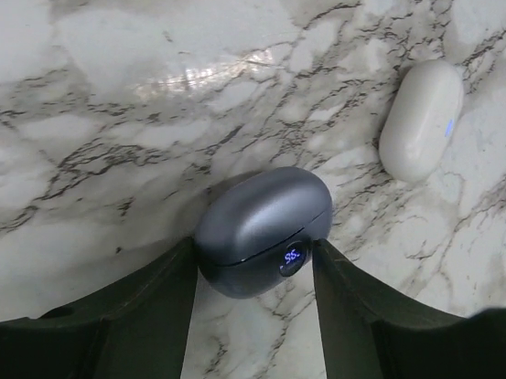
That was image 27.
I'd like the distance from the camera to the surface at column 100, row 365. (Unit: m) 0.062 m.
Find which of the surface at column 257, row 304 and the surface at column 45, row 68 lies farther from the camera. The surface at column 257, row 304.
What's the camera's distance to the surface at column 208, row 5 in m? 0.144 m.
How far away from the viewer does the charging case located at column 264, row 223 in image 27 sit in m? 0.129 m.
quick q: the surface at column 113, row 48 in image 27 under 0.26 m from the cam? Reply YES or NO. YES.
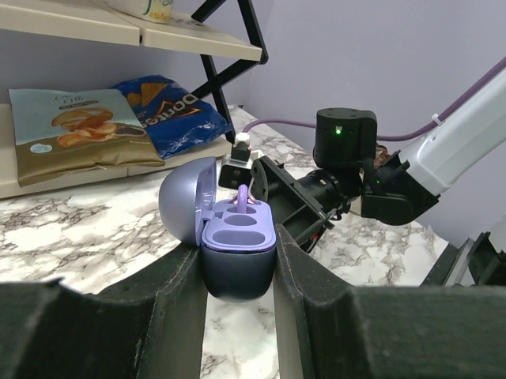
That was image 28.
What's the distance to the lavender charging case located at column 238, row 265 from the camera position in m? 0.101 m.
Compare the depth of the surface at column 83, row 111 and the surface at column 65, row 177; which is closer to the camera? The surface at column 65, row 177.
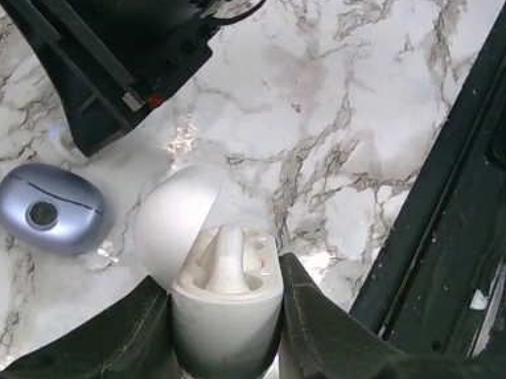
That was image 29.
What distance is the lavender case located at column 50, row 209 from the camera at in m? 0.291 m.
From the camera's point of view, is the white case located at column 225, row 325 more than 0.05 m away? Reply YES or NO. YES.
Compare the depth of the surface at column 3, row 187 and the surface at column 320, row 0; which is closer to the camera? The surface at column 3, row 187.
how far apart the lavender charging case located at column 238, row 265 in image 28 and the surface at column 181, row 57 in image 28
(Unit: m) 0.769 m.
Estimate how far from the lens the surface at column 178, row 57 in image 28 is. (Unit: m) 0.753 m.
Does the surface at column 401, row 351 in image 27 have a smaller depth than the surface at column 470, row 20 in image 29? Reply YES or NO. YES.
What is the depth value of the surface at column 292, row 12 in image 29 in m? 0.429 m.
